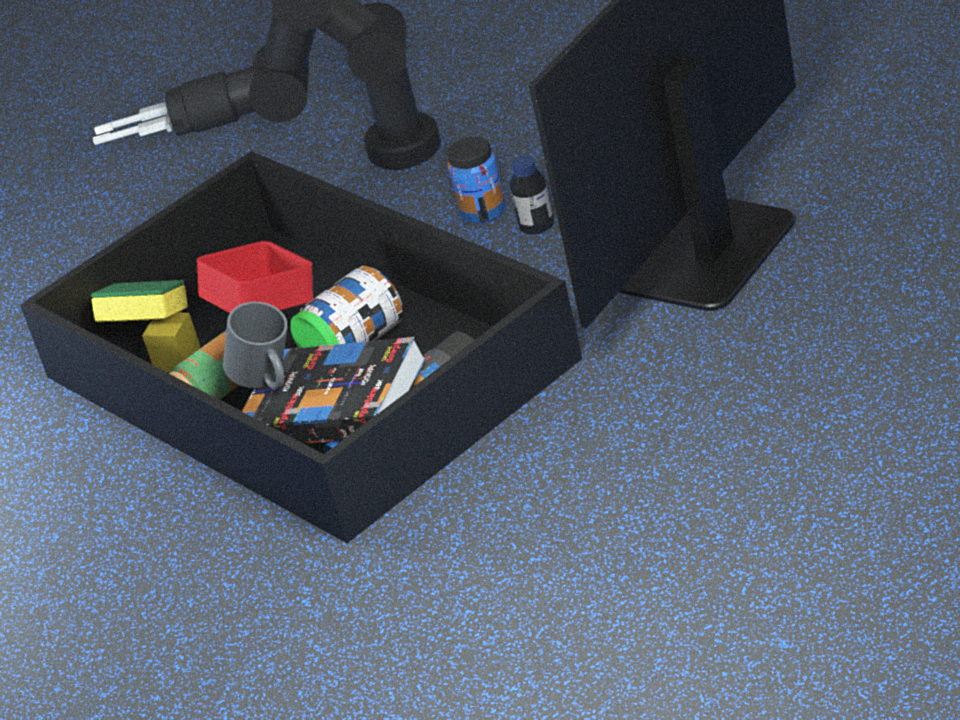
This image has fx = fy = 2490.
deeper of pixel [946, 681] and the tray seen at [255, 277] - The tray seen at [255, 277]
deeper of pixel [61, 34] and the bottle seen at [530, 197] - Pixel [61, 34]
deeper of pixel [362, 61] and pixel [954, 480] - Pixel [362, 61]
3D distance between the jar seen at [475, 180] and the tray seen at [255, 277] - 0.3 metres
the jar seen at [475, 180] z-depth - 3.3 metres
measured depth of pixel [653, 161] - 3.0 metres
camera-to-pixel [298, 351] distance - 3.0 metres
